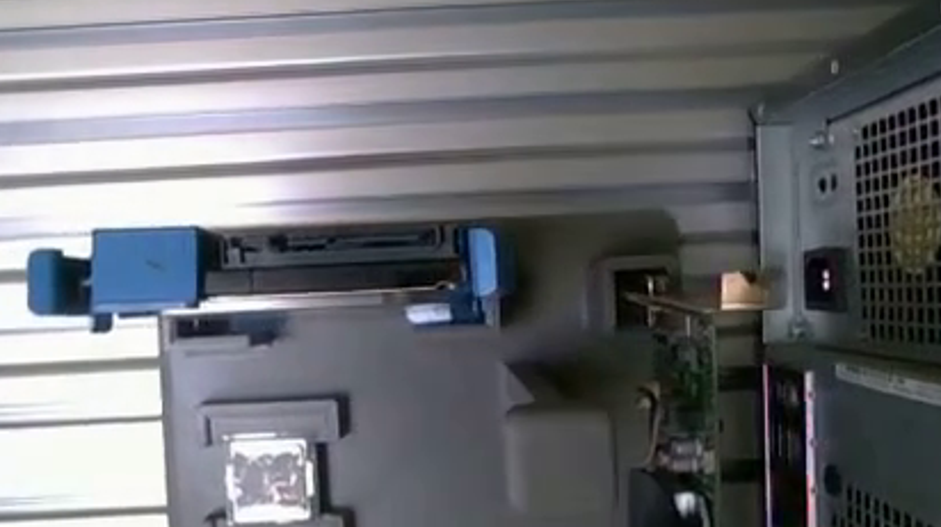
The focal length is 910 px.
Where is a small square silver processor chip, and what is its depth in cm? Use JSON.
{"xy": [268, 468], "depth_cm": 35.9}
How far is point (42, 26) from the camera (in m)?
0.376
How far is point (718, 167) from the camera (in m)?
0.378
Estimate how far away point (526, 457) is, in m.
0.236
